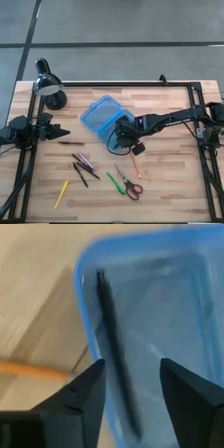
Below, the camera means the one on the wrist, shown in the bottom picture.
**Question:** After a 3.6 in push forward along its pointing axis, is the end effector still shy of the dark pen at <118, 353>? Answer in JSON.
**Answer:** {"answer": false}

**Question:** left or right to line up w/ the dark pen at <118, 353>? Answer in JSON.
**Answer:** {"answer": "left"}

